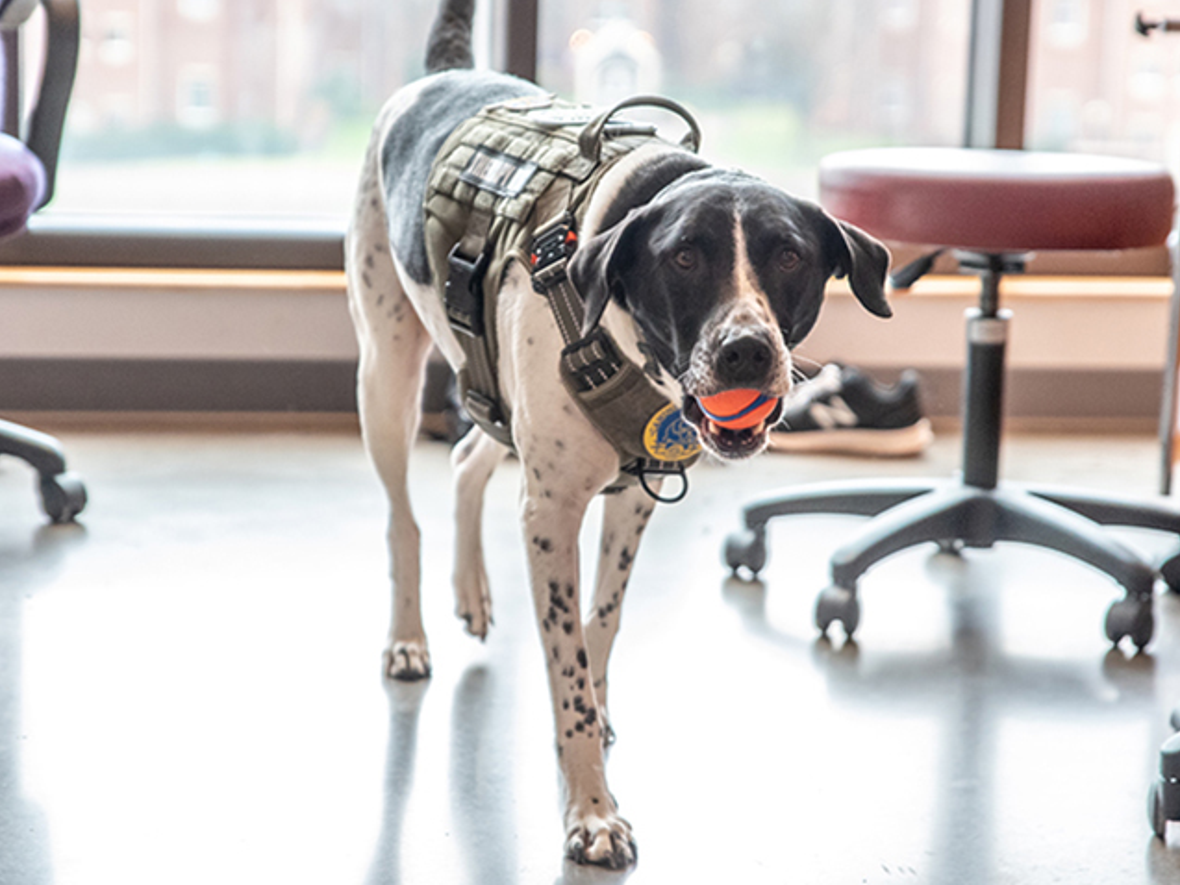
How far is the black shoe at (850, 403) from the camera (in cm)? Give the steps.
Edge pixels: (771, 431), (932, 439)
Actual size parallel to the image plane ~ 32.8 cm
Size in the image = sqrt((932 - 771)**2 + (439 - 431)**2) = 161 px
Focal length ~ 1630 px
Distance = focal length * actual size / size in the image = 1630 * 32.8 / 161 = 332.1 cm
